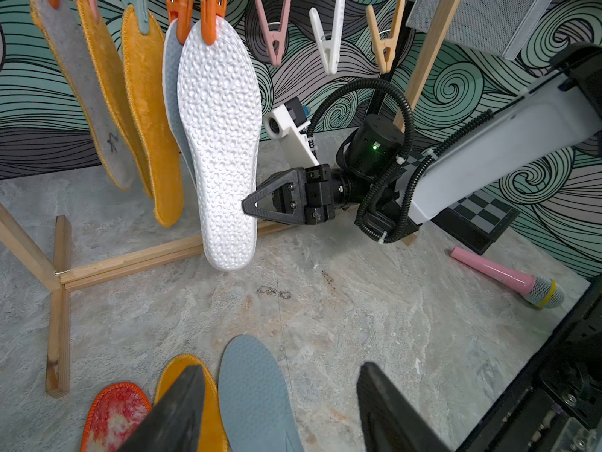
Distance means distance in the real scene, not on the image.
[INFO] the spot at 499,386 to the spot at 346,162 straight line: 376 millimetres.
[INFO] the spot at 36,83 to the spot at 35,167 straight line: 161 millimetres.
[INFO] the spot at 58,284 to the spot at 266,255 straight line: 299 millimetres.
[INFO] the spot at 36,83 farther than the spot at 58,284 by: 115 millimetres.
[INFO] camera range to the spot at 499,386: 389 millimetres.
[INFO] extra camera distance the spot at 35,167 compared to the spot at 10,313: 188 millimetres.
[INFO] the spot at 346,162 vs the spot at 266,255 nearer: The spot at 346,162.
